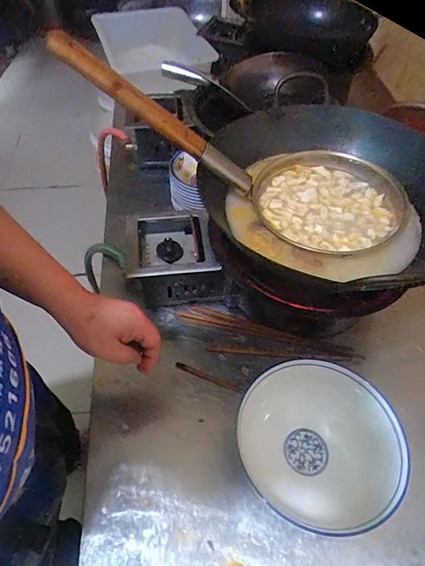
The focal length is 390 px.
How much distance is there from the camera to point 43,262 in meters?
0.454

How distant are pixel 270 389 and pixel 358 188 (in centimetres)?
35.9

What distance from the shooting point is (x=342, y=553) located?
1.568 feet

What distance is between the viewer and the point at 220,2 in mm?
1320

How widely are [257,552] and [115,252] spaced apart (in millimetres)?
511

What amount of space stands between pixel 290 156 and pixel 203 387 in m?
0.414

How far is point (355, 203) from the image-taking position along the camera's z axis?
0.624m

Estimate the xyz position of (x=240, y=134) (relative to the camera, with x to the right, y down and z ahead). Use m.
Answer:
(0.071, -0.373, 0.988)

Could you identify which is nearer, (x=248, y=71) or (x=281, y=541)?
(x=281, y=541)

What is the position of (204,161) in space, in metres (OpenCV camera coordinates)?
(-0.012, -0.184, 0.592)

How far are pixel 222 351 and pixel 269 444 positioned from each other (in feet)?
0.573

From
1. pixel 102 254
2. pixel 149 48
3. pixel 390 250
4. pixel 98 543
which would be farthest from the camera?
pixel 149 48

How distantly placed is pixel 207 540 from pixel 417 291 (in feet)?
1.672

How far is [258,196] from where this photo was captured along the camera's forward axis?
25.05 inches

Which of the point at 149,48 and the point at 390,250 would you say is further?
the point at 149,48

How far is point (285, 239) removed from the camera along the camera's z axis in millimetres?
574

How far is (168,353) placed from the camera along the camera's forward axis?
2.090 ft

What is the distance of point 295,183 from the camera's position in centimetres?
65.9

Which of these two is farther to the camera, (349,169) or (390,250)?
(349,169)

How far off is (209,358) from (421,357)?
0.347m

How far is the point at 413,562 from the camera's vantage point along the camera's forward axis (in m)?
0.478

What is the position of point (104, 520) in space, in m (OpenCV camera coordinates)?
(-0.134, 0.297, 0.491)

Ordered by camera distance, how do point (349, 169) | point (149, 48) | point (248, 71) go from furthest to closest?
point (149, 48), point (248, 71), point (349, 169)
